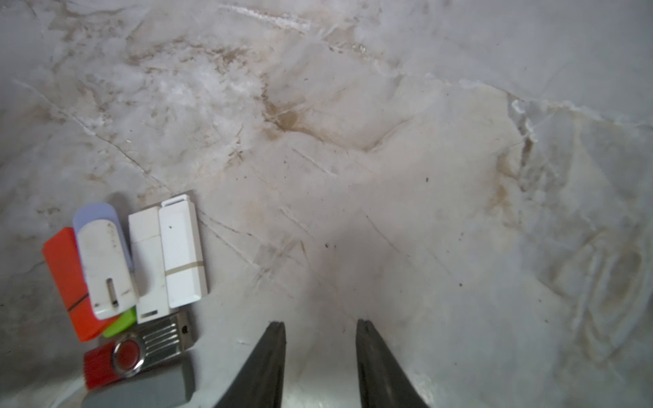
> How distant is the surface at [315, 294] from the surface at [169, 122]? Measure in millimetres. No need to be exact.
136 millimetres
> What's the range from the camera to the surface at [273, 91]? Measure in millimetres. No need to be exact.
146 millimetres
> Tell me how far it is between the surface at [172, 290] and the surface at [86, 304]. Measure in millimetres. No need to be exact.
40 millimetres
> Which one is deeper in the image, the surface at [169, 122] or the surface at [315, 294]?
The surface at [169, 122]
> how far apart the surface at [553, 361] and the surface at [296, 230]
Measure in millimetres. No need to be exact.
135 millimetres
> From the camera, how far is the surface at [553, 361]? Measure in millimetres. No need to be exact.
106 millimetres
